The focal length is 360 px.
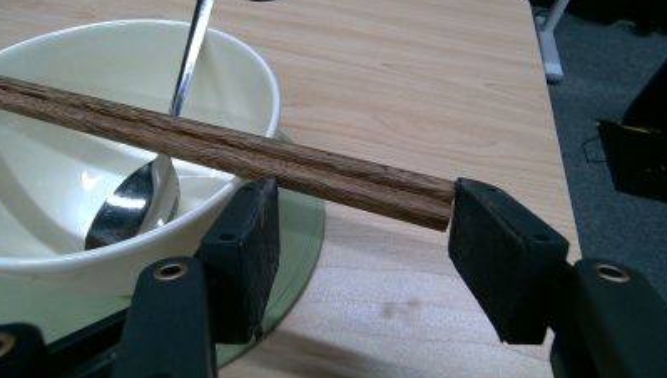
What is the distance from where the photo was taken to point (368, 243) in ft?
0.58

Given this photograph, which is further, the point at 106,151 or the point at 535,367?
the point at 106,151

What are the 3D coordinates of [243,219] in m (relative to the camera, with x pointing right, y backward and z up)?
(-0.019, -0.075, -0.006)

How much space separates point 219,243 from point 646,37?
7.169 ft

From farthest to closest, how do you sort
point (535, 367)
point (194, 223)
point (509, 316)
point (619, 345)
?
point (535, 367)
point (194, 223)
point (509, 316)
point (619, 345)

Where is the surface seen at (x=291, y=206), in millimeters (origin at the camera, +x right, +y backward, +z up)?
(-21, -183, -9)

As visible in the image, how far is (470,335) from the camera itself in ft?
0.50

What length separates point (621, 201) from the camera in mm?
1023

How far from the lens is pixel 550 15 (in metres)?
1.45

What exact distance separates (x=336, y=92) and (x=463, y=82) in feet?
0.31

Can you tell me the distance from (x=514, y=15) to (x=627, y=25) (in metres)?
1.87

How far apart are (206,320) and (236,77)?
0.423ft

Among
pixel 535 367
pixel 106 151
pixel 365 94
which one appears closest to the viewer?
pixel 535 367

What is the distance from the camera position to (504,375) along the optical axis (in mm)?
142

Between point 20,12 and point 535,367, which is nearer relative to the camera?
point 535,367

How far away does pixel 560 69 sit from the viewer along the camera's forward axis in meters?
1.35

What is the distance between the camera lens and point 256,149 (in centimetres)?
8.9

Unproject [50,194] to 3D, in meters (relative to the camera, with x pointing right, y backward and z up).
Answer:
(-0.124, -0.159, -0.003)

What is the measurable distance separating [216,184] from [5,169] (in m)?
0.08

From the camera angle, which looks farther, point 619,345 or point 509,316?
point 509,316

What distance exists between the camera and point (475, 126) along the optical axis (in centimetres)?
23.3

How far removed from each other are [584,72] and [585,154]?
18.94 inches

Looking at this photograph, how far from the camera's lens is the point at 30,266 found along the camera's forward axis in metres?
0.09
